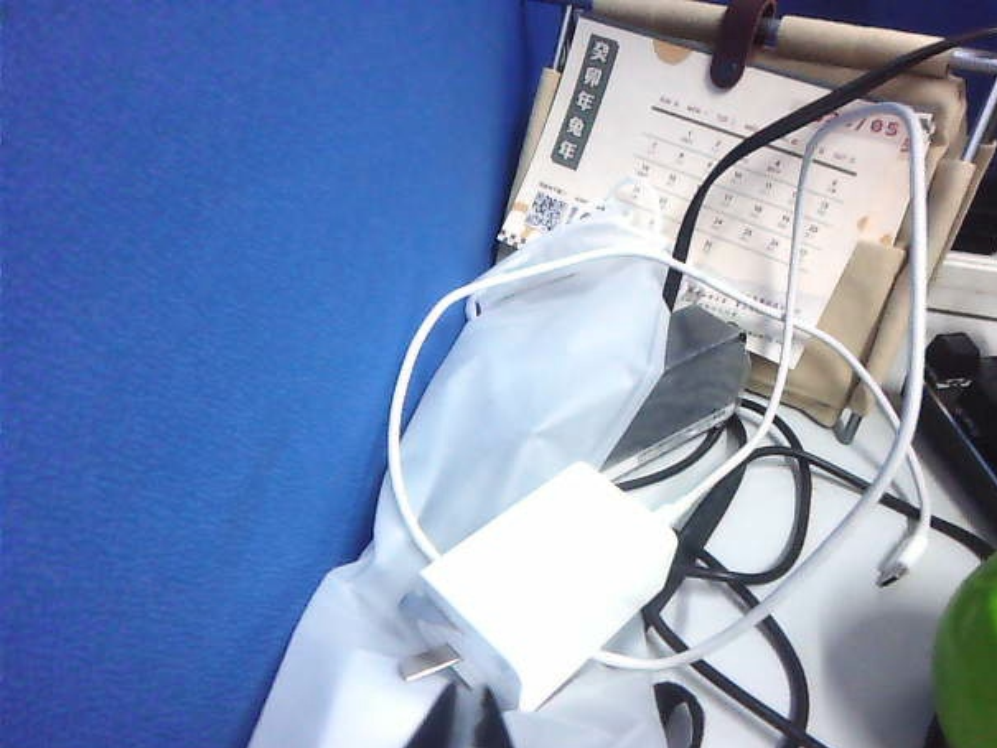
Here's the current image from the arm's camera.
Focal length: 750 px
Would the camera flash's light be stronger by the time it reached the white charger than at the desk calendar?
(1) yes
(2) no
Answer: 1
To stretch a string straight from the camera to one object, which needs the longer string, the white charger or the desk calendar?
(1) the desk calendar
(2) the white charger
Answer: 1
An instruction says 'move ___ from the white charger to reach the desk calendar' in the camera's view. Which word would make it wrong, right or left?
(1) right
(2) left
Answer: 2
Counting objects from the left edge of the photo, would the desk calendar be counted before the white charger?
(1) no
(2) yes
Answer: 1
